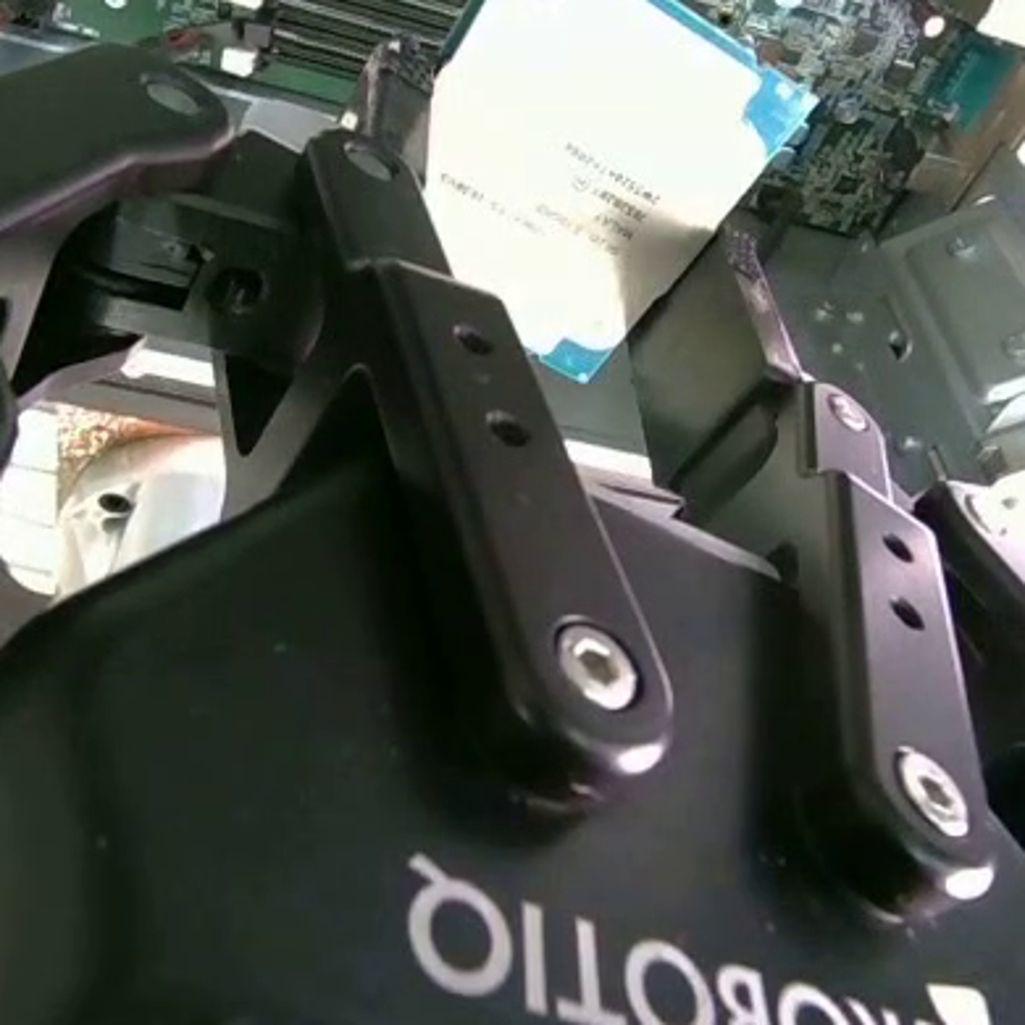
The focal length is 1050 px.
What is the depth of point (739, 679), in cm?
7.6
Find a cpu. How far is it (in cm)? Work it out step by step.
Pixel: (613, 124)
Endpoints: (438, 65), (704, 245)
Apparent size = sqrt((704 - 438)^2 + (245 - 65)^2) = 321 px
Actual size: about 4.1 cm
Distance from the camera = focal length * actual size / apparent size = 1050 * 4.1 / 321 = 13.4 cm
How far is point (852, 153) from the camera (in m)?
0.339
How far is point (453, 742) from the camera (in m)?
0.060
